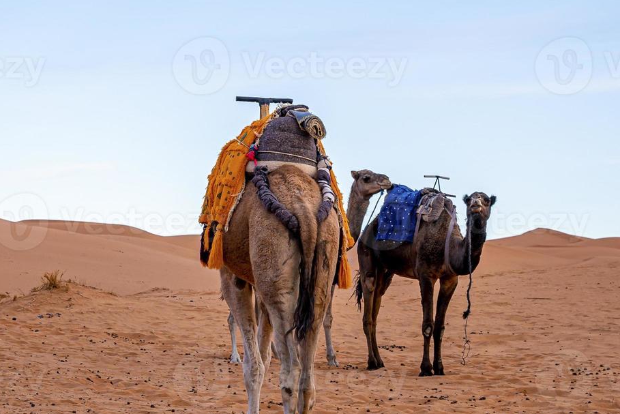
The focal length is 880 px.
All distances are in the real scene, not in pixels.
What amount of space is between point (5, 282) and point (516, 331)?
14.9 metres

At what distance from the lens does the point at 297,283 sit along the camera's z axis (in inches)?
259

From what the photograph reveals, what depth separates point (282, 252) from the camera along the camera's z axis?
6525 mm

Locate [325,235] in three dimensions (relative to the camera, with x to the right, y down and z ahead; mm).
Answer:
(112, 219, 6670)

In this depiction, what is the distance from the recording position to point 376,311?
13615 millimetres

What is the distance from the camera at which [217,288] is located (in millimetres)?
27233

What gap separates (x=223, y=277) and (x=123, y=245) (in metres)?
31.3

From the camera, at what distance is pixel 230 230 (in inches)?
280

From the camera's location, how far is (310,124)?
289 inches

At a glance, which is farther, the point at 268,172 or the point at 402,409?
the point at 402,409

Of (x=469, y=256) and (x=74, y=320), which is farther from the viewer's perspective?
(x=74, y=320)

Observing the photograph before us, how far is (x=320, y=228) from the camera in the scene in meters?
6.65

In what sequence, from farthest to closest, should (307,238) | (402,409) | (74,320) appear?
(74,320) → (402,409) → (307,238)

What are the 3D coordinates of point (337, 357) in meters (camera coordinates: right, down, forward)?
(0.46, 2.49, 14.43)

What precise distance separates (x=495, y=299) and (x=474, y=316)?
2684 millimetres

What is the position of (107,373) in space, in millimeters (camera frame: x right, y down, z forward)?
(-2720, 2236, 11541)

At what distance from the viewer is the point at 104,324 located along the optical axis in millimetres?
15374

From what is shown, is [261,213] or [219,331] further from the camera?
[219,331]

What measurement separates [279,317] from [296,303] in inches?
6.5

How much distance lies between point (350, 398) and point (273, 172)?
14.2 feet

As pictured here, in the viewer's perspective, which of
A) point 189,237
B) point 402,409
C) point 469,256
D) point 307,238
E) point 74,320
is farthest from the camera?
point 189,237

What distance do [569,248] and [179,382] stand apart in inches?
2085

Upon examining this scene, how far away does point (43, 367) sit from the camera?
11498 millimetres
